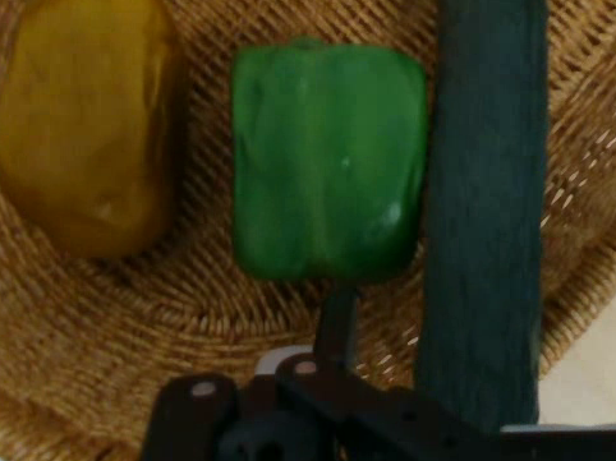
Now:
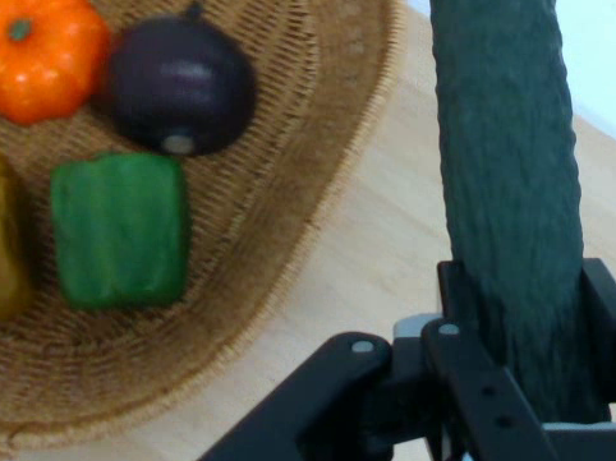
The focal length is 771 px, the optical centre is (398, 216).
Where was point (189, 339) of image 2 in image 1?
[364, 358]
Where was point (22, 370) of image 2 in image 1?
[115, 334]
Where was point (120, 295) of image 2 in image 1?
[298, 278]
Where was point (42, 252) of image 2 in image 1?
[185, 167]
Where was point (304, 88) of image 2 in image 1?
[606, 30]
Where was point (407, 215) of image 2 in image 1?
out of view
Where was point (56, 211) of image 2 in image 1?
[238, 121]
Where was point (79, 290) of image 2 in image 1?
[240, 253]
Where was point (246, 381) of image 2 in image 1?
hidden
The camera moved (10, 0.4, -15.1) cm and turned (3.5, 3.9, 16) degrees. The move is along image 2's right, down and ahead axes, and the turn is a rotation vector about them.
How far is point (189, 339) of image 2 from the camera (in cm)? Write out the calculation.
In image 1: (364, 358)
Lens distortion: small
With the camera's turn undone = (364, 358) rotated by (-3.5, -3.9, -16) degrees = (359, 419)
Disparity in x = 359 - 189 = 170 px
Pixels from centre = 359 - 398 = -39 px
Depth = (focal length * move right - pixels from centre * move ahead) / disparity = (771 * 10 - (-39) * (-15.1)) / 170 = (7710 - 588.9) / 170 = 7121.1 / 170 = 41.9 cm
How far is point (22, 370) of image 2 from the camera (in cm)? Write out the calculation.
In image 1: (115, 334)
Lens distortion: small
With the camera's turn undone = (115, 334) rotated by (-3.5, -3.9, -16) degrees = (102, 470)
Disparity in y = 470 - 370 = 100 px
Pixels from centre = 470 - 216 = 254 px
Depth = (focal length * move down - pixels from centre * move ahead) / disparity = (771 * 0.4 - 254 * (-15.1)) / 100 = (308.4 - (-3835.4)) / 100 = 4143.8 / 100 = 41.4 cm
